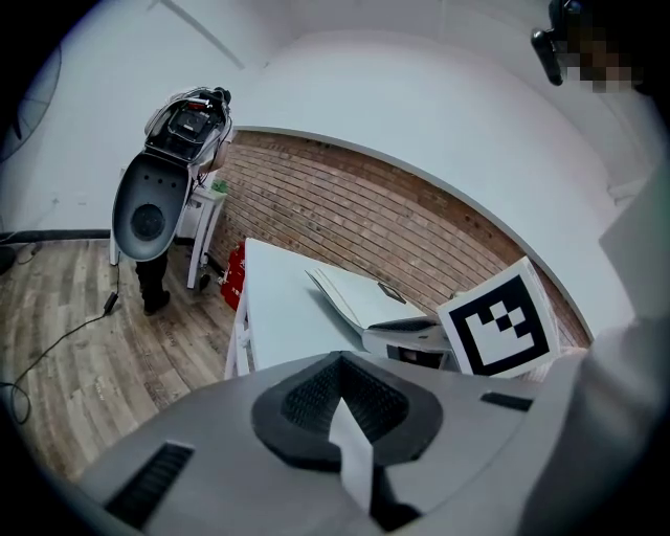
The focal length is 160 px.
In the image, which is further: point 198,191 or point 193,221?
point 193,221

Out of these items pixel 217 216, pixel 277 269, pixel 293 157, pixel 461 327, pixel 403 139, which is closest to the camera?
pixel 461 327

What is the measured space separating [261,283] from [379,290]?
0.561 m

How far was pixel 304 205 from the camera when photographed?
107.8cm

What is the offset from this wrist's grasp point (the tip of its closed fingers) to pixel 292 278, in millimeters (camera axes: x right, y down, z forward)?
(-115, -31, 260)

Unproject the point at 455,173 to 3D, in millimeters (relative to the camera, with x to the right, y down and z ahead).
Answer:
(653, -533, 670)

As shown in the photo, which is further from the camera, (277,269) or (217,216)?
(217,216)

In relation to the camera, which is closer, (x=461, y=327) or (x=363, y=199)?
(x=461, y=327)

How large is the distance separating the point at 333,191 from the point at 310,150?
1.374ft

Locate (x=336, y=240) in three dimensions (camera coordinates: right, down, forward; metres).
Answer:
(-0.005, -0.195, 1.031)

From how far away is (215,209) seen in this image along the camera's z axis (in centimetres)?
124.0

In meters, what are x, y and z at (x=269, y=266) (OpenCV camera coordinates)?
(-0.166, -0.008, 0.369)

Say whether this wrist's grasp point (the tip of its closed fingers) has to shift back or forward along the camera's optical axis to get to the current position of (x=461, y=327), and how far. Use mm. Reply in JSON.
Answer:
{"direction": "back", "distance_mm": 27}

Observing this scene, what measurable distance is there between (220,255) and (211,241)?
8.89 inches

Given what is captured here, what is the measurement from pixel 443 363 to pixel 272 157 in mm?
1590

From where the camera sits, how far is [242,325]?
1.464 ft

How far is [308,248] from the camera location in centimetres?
109.1

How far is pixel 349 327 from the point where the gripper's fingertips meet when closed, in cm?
19.9

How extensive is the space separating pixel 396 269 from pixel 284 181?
1.053 meters

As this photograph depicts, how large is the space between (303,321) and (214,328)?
1.050 m

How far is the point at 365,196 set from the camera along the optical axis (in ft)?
3.130

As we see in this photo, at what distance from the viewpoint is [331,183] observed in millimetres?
1010

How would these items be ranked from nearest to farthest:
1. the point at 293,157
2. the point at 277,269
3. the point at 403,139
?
the point at 277,269 → the point at 403,139 → the point at 293,157

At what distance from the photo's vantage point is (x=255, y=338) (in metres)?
0.167

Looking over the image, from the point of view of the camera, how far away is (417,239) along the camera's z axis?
0.891 m

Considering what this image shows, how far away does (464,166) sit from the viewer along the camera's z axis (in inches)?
25.52

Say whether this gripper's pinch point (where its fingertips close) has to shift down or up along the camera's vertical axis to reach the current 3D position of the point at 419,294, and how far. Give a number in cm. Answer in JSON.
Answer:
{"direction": "down", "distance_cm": 10.2}
